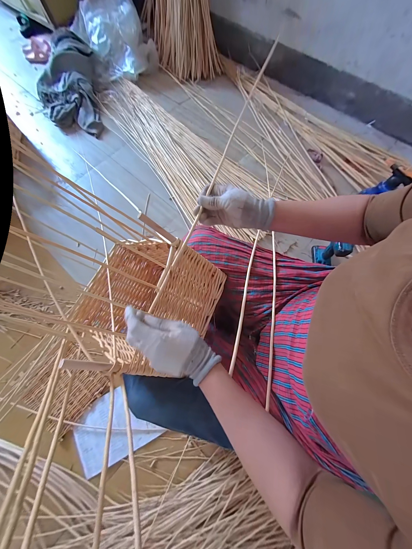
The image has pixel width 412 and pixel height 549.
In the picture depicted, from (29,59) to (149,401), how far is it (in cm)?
224.4

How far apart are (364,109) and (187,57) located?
3.535 feet

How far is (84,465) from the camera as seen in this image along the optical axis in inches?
27.10

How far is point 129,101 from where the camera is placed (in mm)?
1223

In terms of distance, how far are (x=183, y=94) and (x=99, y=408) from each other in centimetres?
174.9

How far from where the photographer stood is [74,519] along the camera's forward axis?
63.0 centimetres

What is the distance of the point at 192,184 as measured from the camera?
102.6 cm

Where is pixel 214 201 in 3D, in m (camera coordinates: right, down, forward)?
(0.017, -0.149, 0.398)

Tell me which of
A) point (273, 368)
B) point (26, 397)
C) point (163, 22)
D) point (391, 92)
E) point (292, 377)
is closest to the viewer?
point (292, 377)

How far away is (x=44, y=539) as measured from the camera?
616 millimetres

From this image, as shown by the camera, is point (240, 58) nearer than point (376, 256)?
No

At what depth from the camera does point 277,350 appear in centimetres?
41.3

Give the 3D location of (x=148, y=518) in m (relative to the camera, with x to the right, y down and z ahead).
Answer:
(-0.178, 0.757, 0.607)

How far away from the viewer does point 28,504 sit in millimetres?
650

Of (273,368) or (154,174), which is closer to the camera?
(273,368)

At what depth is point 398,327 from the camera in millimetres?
158

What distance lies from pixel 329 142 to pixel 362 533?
1447 millimetres

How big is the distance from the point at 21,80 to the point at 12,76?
106mm

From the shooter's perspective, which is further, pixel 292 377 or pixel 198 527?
pixel 198 527

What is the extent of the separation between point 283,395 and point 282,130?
138.8 centimetres

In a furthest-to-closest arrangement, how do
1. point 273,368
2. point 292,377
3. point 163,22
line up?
point 163,22
point 273,368
point 292,377

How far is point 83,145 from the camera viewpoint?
43.99 inches

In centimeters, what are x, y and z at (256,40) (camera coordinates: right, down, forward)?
(29.4, -137.2, 115.0)
